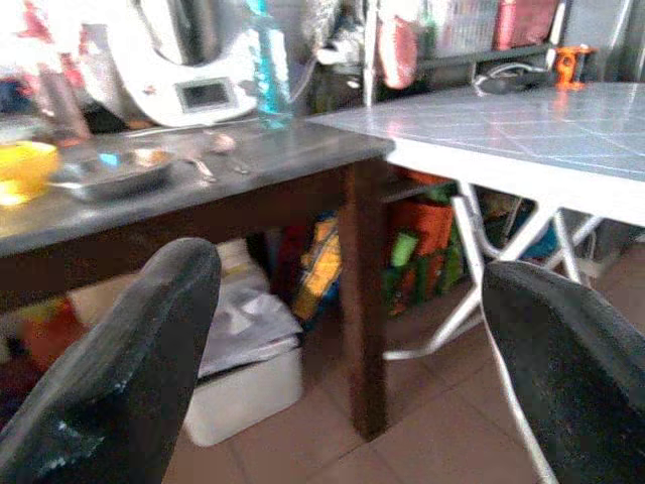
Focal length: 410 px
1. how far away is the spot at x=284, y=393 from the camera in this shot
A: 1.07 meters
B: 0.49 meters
A
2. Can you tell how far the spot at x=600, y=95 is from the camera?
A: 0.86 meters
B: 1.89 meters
A
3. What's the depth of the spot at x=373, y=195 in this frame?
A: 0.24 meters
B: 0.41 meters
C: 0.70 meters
C
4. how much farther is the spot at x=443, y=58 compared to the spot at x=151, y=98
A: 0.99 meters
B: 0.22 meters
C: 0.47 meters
B
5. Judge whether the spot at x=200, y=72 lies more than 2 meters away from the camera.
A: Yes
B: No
B
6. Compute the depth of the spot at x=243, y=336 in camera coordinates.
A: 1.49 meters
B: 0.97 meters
B
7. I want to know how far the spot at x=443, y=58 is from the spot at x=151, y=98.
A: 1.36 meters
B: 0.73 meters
B
